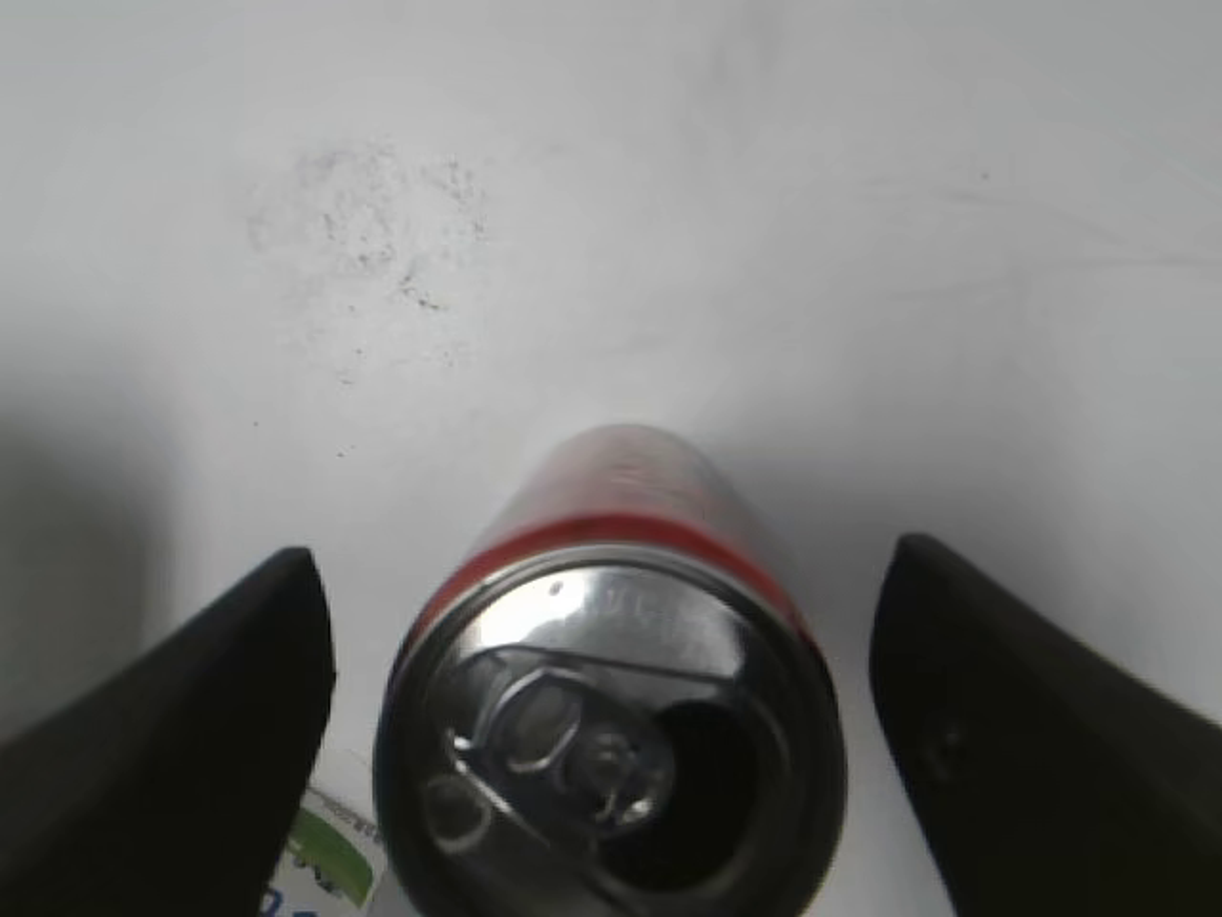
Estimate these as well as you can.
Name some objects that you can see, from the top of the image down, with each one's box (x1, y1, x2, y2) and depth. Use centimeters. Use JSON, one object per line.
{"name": "red soda can", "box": [374, 426, 846, 917], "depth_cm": 10.7}
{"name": "green and white packet", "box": [260, 789, 386, 917], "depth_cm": 23.9}

